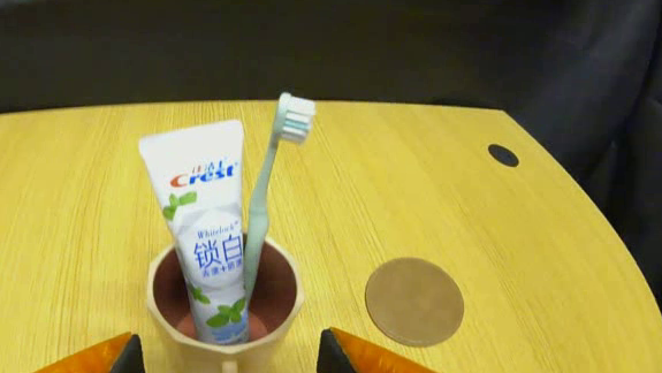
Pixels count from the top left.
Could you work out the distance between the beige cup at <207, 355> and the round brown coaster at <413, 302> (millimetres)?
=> roughly 183 millimetres
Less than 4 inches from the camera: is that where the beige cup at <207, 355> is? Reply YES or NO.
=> NO
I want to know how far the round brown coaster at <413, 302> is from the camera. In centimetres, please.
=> roughly 27.9 centimetres
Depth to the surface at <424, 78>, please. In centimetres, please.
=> roughly 53.3 centimetres
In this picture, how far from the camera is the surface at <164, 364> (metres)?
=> roughly 0.192 metres
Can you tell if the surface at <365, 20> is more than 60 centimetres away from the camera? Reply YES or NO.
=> NO
